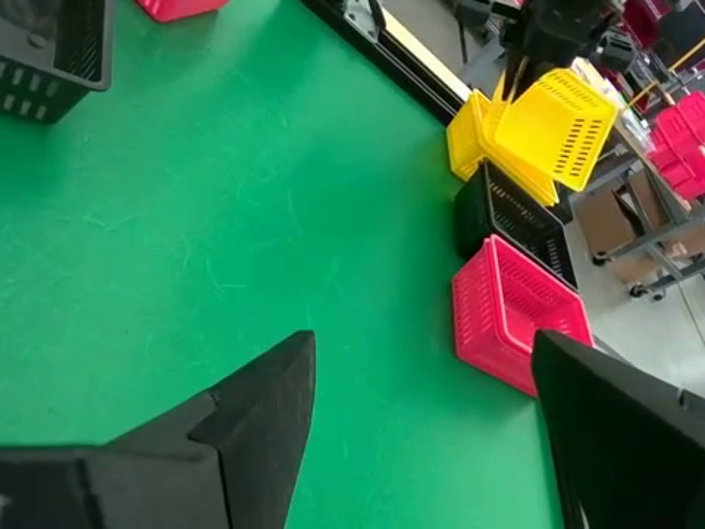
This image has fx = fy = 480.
Question: I wonder if pixel <457, 81> is further away from the camera than pixel <153, 106>.
Answer: yes

Question: Range to pixel <696, 304>? Give it in centimeters. Just the number.
Answer: 424.5

Question: Pixel <642, 216> or pixel <109, 168>: which one is farther away from the camera?
Answer: pixel <642, 216>

